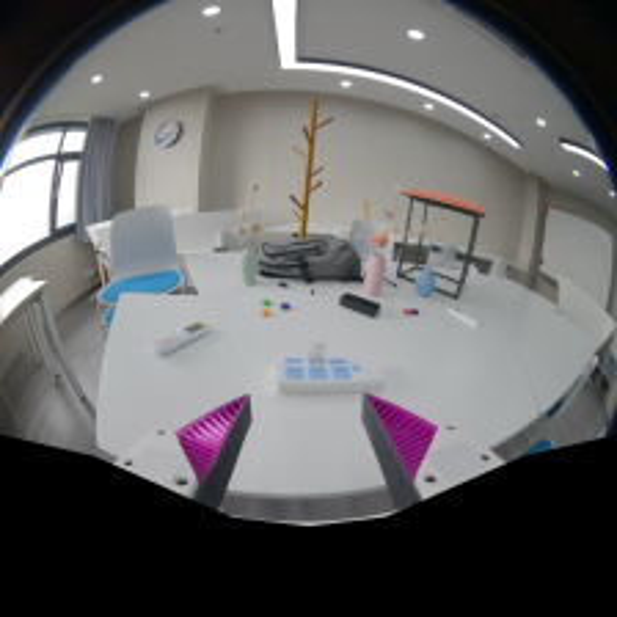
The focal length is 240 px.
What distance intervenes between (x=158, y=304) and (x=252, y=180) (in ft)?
8.339

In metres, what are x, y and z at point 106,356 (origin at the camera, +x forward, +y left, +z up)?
(0.421, 0.502, -0.122)

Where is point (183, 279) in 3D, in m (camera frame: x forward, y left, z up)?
(1.085, 0.628, 0.140)

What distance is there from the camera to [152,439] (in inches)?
3.17

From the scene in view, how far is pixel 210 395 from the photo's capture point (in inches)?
15.73

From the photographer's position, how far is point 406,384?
0.471 metres

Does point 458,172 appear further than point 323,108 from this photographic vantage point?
Yes

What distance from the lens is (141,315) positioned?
0.622m

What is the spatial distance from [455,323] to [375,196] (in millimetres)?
2603

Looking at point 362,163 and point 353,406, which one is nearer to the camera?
point 353,406

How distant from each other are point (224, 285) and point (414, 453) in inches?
36.39

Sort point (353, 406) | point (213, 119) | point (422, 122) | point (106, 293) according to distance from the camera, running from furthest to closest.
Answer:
point (422, 122) > point (213, 119) > point (106, 293) > point (353, 406)

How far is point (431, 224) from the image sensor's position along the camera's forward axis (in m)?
3.017

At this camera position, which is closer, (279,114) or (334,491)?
(334,491)

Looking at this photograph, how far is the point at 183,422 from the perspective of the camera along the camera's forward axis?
0.330m

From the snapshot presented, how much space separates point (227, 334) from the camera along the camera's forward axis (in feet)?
1.941

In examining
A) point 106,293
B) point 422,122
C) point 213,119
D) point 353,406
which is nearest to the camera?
point 353,406

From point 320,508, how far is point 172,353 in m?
0.948

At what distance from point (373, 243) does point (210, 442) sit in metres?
0.845

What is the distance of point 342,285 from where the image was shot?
1021 millimetres

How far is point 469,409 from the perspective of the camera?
39.1 centimetres

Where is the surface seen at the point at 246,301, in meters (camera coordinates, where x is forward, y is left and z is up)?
(0.781, 0.206, 0.020)

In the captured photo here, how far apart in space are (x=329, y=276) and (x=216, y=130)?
2802 millimetres
